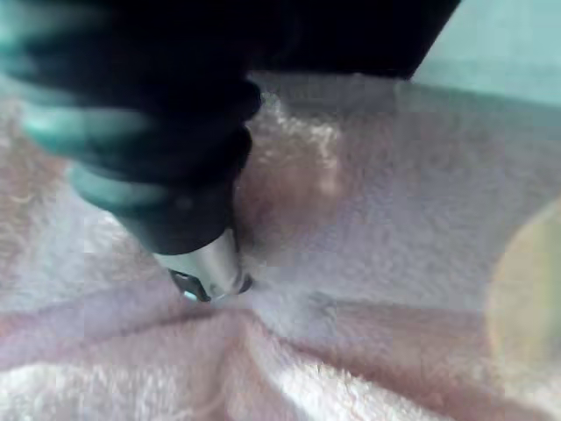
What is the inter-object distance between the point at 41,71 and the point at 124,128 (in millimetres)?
12

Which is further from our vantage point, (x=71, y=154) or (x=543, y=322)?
(x=543, y=322)

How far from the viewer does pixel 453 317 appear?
0.333 ft

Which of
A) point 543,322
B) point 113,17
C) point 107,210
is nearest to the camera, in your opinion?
point 113,17

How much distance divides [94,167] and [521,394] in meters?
0.15

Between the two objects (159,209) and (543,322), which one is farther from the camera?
(543,322)

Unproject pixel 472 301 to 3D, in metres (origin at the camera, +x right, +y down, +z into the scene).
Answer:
(0.078, 0.032, 0.103)

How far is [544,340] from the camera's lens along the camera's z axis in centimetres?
9.5

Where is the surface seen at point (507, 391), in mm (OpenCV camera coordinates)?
(86, 63, 95)

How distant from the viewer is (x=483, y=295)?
0.10 metres

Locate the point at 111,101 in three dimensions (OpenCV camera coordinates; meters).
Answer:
(-0.024, -0.017, 0.038)

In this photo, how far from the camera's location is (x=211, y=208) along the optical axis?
2.74 inches

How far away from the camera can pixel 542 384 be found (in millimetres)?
91

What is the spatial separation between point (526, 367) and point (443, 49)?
142 millimetres

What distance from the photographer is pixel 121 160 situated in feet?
0.14

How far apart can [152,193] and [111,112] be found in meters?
0.02

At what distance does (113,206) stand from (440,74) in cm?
16.4

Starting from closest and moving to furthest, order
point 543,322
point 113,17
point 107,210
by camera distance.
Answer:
point 113,17, point 107,210, point 543,322

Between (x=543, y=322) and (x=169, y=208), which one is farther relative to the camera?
(x=543, y=322)

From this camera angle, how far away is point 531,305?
0.10 metres

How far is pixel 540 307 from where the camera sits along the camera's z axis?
10.2 cm

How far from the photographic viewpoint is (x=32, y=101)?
0.04 meters
